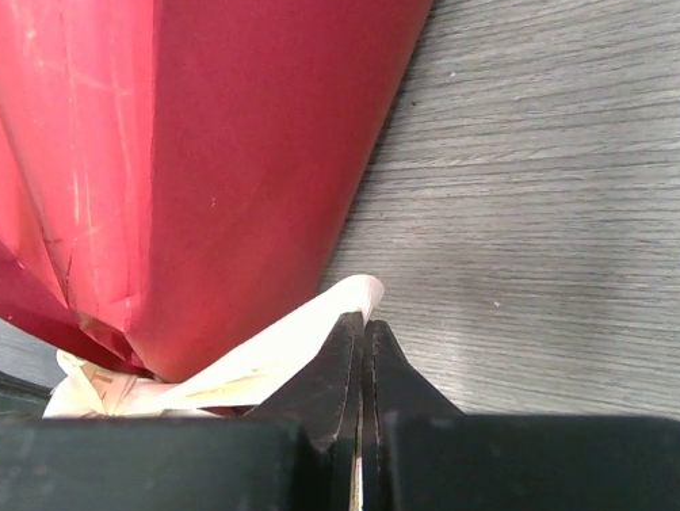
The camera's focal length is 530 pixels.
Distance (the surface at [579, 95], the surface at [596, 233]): 1.7 in
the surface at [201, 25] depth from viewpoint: 4.9 in
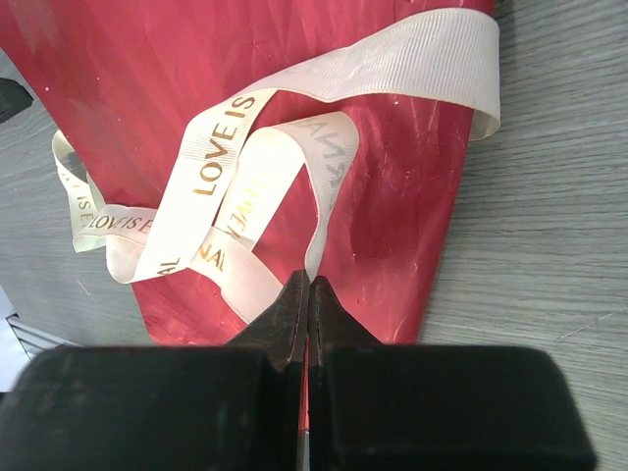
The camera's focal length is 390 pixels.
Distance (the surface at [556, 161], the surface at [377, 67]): 2.8 in
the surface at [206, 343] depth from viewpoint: 9.6 in
